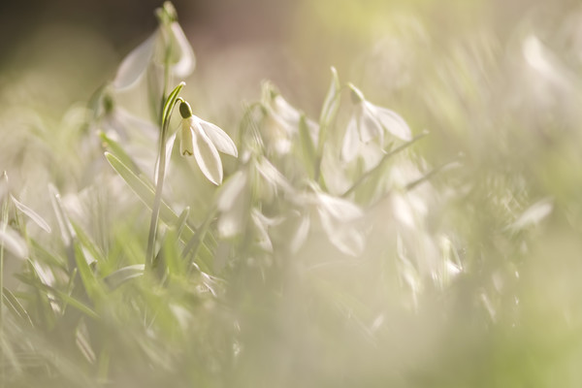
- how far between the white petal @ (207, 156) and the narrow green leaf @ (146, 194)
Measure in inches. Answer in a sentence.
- The white petal @ (207, 156) and the narrow green leaf @ (146, 194) are 1.1 in apart.
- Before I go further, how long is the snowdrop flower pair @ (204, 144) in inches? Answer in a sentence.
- In real life, the snowdrop flower pair @ (204, 144) is about 1.1 in long.
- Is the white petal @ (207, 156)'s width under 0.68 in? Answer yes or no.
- Yes.
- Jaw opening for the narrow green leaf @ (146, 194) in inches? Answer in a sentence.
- To fit around the narrow green leaf @ (146, 194), the fingers should spread 0.2 in.
